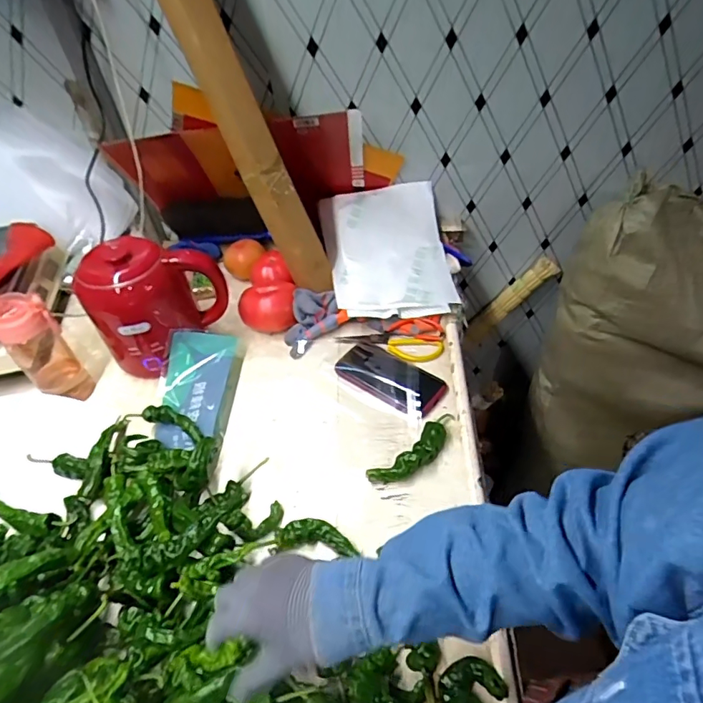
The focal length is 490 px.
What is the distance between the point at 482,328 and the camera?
1.21m

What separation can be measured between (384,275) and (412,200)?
8.13 inches

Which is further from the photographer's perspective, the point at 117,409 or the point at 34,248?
the point at 34,248

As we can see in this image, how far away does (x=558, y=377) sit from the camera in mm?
1028

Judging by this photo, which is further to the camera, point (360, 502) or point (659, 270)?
point (659, 270)

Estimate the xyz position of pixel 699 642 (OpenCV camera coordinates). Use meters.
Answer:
(0.133, 0.111, 0.179)

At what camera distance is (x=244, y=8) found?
34.80 inches

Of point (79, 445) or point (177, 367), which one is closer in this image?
point (79, 445)

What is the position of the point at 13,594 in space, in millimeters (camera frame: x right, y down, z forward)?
(-320, 232, 474)

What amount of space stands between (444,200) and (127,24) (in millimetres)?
637

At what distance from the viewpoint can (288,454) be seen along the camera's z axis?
2.253 feet

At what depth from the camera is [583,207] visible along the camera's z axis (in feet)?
3.16

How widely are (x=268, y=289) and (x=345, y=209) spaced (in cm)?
24.3

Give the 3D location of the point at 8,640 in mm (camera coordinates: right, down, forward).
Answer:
(-294, 250, 429)

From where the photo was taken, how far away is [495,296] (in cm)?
115.1

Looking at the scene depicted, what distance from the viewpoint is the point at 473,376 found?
133.3 cm

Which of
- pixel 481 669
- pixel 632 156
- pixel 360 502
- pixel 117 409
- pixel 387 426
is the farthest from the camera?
pixel 632 156

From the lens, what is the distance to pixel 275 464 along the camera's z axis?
67.6 cm

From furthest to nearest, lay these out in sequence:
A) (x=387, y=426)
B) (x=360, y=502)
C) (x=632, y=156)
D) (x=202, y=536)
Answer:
1. (x=632, y=156)
2. (x=387, y=426)
3. (x=360, y=502)
4. (x=202, y=536)

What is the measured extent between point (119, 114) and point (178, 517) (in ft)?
2.50

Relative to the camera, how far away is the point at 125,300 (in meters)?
0.75

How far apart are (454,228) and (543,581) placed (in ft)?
2.58

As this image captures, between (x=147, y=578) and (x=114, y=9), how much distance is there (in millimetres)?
902
